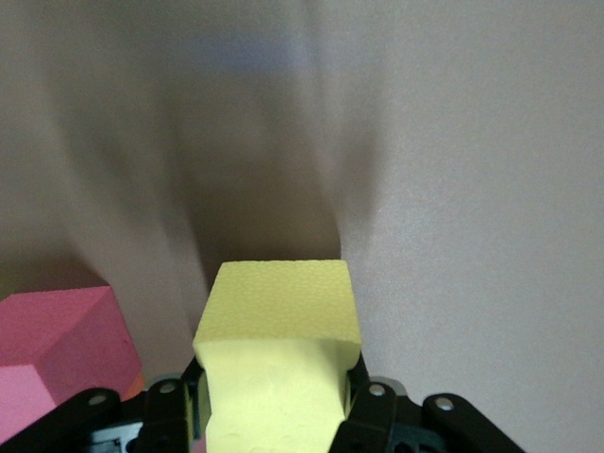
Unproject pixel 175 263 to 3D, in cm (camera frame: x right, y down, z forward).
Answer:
(-6.8, 1.7, 19.0)

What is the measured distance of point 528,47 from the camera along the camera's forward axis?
143mm

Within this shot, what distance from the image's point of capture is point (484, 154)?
0.526 ft

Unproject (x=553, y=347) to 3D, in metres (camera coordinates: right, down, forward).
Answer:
(0.138, 0.065, 0.202)

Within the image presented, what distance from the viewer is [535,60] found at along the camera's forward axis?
0.475 ft

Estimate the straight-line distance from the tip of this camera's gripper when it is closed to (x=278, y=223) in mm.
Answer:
67

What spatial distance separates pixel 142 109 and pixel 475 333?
20.2cm

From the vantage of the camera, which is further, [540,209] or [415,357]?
[415,357]

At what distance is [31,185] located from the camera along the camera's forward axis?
0.574ft

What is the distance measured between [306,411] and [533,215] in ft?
0.444

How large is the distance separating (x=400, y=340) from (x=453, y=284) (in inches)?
1.72

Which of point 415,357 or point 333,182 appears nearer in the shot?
point 333,182

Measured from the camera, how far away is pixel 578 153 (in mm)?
159

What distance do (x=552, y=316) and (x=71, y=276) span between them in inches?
10.20

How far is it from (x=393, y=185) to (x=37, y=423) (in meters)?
0.151

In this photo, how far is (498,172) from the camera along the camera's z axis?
16.3cm

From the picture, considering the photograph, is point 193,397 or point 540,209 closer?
point 193,397

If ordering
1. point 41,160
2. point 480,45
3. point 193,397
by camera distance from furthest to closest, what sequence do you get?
point 41,160, point 480,45, point 193,397

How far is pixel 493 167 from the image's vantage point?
0.534 ft

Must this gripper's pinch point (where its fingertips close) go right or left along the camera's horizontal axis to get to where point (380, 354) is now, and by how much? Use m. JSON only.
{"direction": "right", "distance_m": 0.054}

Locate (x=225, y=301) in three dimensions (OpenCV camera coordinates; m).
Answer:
(-0.032, 0.028, 0.146)

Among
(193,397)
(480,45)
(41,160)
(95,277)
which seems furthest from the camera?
(95,277)

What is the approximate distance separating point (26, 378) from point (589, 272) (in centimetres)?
26.2

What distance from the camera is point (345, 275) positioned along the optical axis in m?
0.162

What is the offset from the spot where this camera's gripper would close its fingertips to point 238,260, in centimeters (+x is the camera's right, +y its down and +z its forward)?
(-2.4, -4.7, 2.3)

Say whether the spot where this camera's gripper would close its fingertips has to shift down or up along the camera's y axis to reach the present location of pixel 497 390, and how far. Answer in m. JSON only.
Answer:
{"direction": "down", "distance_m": 0.033}

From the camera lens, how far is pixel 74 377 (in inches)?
6.57
